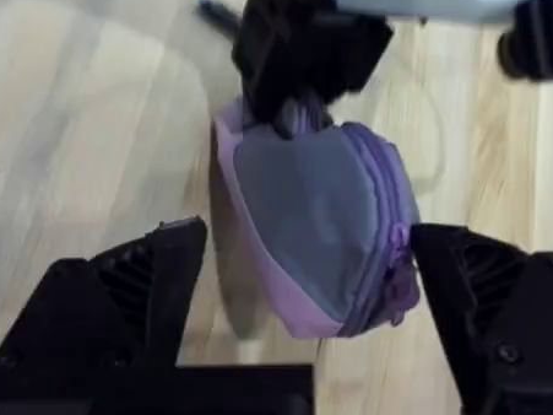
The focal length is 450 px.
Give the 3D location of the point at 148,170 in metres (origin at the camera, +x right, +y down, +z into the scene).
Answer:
(-0.096, -0.028, 0.347)

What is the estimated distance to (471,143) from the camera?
1.520 feet

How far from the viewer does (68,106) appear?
0.336 meters

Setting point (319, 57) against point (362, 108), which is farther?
point (362, 108)

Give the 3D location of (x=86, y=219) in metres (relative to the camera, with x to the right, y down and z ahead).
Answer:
(-0.133, 0.008, 0.326)

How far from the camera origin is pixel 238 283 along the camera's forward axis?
355 millimetres

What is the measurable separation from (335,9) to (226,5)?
0.213 metres

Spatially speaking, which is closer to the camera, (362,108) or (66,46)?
(66,46)

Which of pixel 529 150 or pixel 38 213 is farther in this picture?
pixel 529 150

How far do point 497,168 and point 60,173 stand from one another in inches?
16.35

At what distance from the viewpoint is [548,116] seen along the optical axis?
514 millimetres

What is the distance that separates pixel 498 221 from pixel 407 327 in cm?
15.9

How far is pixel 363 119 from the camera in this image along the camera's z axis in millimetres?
422

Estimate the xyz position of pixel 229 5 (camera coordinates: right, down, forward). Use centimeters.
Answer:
(-4.1, -17.9, 39.6)

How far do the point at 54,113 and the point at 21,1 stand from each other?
0.289 ft

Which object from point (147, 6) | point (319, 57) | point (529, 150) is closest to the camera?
point (319, 57)

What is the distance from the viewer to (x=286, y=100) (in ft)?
0.893

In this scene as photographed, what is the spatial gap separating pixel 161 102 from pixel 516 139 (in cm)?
38.4

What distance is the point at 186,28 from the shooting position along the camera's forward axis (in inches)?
14.90

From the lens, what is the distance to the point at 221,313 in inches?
13.62

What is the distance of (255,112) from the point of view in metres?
0.289

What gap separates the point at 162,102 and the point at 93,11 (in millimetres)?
86

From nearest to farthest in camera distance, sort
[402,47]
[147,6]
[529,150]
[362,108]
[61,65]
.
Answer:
[61,65]
[147,6]
[362,108]
[402,47]
[529,150]
